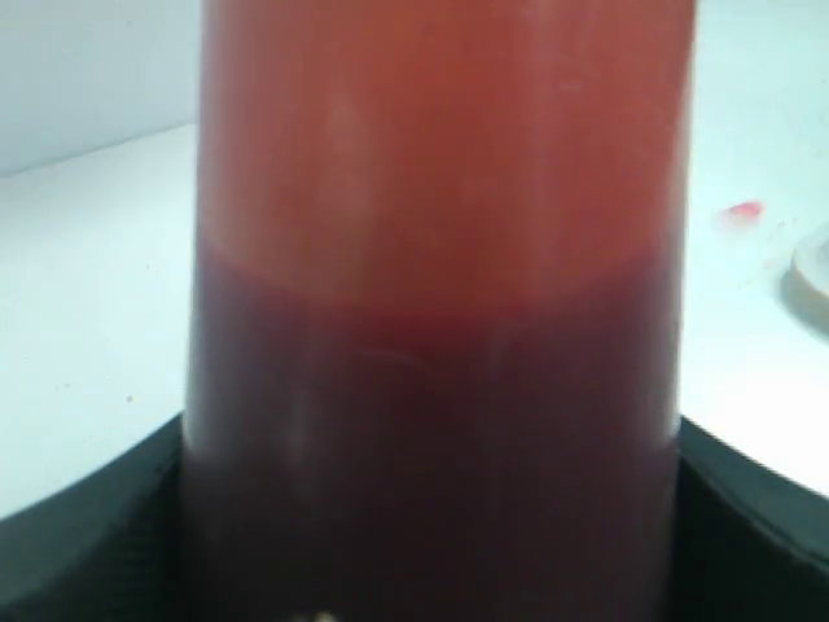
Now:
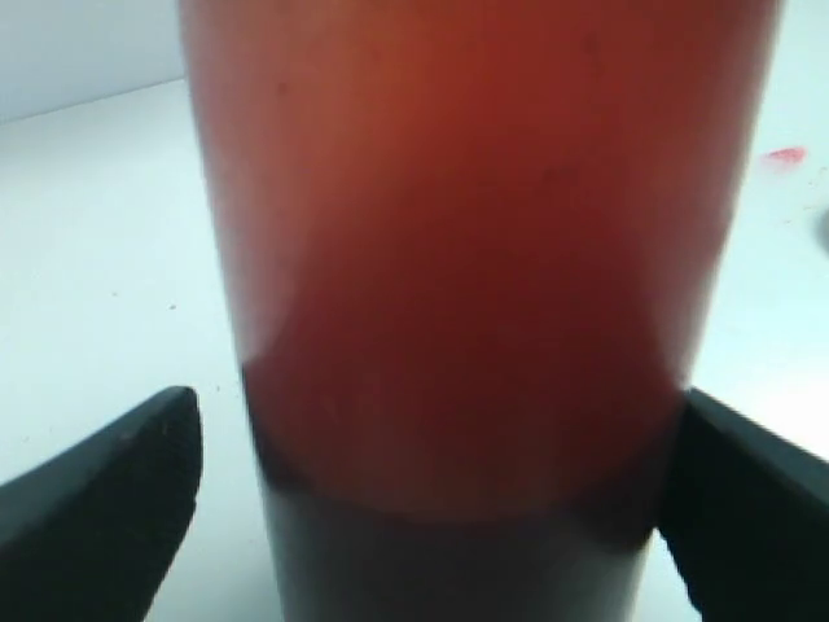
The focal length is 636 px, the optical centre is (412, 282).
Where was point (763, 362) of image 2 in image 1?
[737, 439]
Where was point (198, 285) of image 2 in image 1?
[154, 376]
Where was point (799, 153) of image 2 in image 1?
[756, 207]
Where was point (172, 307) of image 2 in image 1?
[127, 403]
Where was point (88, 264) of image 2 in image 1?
[36, 357]
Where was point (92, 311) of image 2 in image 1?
[40, 412]
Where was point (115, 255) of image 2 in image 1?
[65, 345]
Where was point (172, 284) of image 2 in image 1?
[126, 376]
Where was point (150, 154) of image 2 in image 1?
[103, 227]
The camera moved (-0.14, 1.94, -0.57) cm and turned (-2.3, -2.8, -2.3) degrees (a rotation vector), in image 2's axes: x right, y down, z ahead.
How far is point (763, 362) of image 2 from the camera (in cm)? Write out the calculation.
In image 1: (737, 439)
Lens distortion: small
Corrected for the turn = (737, 439) rotated by (2.3, 2.8, 2.3) degrees = (768, 430)
Shift in y = 430 - 362 = 68 px
Pixels from centre = 430 - 282 = 148 px
Depth = (focal length * move down - pixels from centre * move ahead) / shift = (636 * 1.94 - 148 * (-0.57)) / 68 = (1233.84 - (-84.36)) / 68 = 1318.2 / 68 = 19.4 cm
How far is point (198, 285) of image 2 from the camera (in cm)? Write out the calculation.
In image 1: (154, 376)
Lens distortion: small
Corrected for the turn = (154, 376) rotated by (2.3, 2.8, 2.3) degrees = (188, 339)
Shift in y = 339 - 285 = 54 px
Pixels from centre = 339 - 282 = 57 px
Depth = (focal length * move down - pixels from centre * move ahead) / shift = (636 * 1.94 - 57 * (-0.57)) / 54 = (1233.84 - (-32.49)) / 54 = 1266.33 / 54 = 23.5 cm
